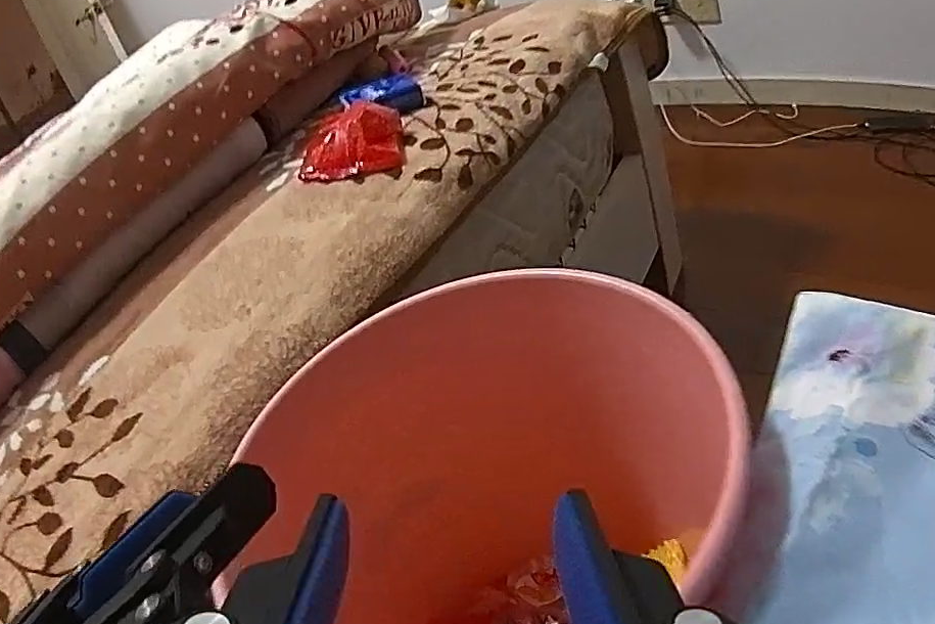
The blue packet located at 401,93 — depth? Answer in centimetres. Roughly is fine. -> Roughly 58 centimetres
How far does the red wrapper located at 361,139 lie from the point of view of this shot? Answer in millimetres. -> Roughly 515 millimetres
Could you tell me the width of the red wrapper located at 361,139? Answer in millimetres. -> Roughly 89 millimetres
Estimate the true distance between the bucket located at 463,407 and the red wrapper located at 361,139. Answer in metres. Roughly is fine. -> Roughly 0.28 metres
